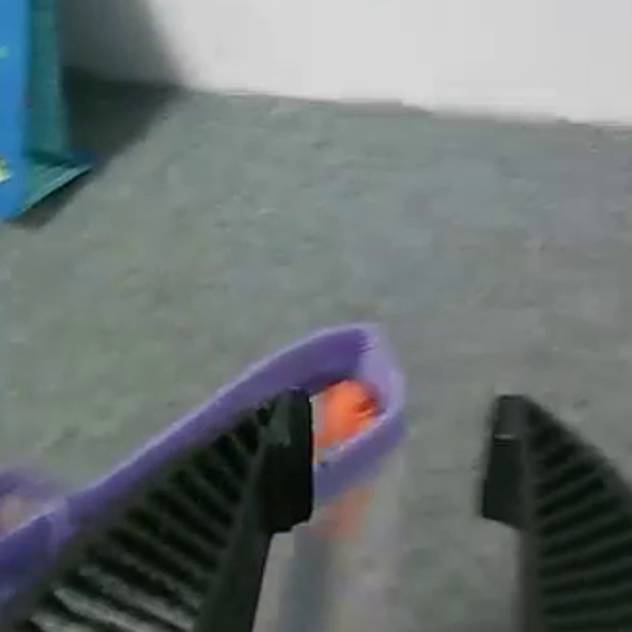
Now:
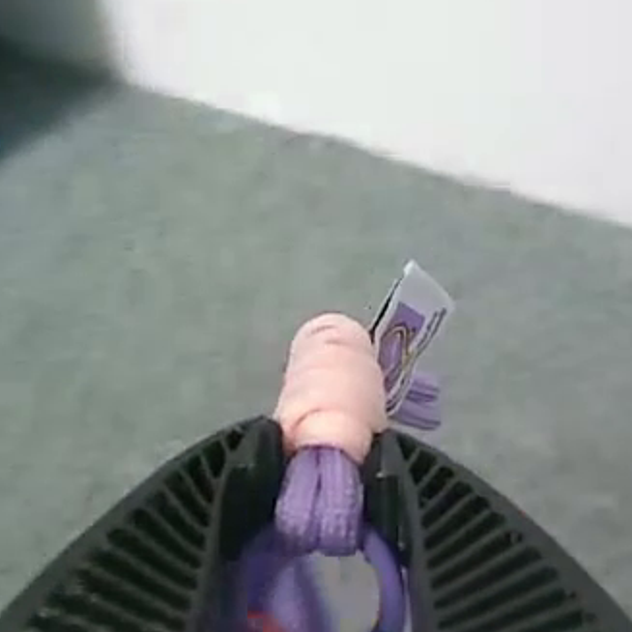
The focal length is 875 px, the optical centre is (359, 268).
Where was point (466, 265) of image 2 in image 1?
[515, 183]
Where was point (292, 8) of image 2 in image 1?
out of view
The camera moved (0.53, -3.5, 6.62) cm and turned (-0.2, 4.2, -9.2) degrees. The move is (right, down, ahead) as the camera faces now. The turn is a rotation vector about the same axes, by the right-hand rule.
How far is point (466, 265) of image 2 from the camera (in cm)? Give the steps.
Same point in image 1: (515, 183)
Lens distortion: small
Corrected for the turn = (515, 183) rotated by (0.2, -4.2, 9.2) degrees = (462, 202)
Shift in y = 202 - 265 = -63 px
Pixels from centre = 202 - 268 = -66 px
Depth = (focal length * move down - pixels from centre * move ahead) / shift = (875 * (-3.5) - (-66) * 6.62) / (-63) = (-3062.5 - (-436.92)) / (-63) = -2625.58 / (-63) = 41.7 cm
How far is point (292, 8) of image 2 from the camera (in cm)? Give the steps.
Same point in image 1: out of view, so can't triangulate
Estimated depth ≈ 43.3 cm
